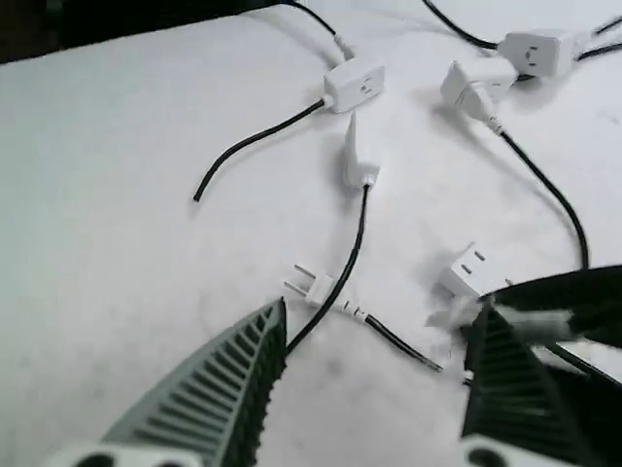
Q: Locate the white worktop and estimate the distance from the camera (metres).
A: (118, 195), 0.29 meters
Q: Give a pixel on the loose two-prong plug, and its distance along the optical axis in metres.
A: (316, 286), 0.25 meters
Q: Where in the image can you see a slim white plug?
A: (352, 157)
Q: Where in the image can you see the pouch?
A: I can't tell, because I don't see any pouch.
